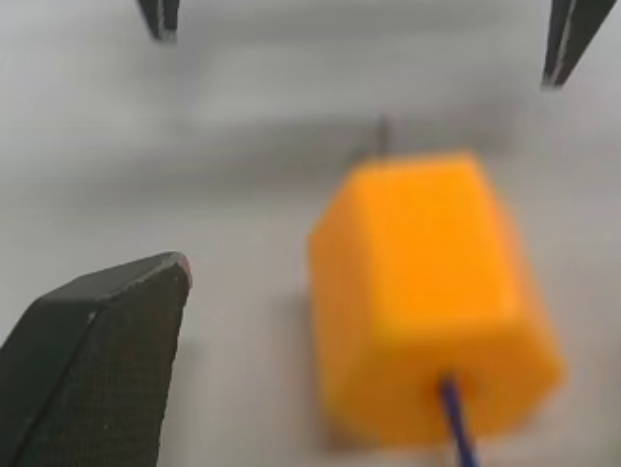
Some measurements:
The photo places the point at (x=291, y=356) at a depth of 117 mm.
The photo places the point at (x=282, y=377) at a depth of 115 mm.
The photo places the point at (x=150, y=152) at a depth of 156 mm.
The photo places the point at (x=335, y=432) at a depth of 108 mm.
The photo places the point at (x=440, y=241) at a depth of 99 mm.
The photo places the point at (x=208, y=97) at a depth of 168 mm.
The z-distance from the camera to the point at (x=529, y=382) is 97 mm.
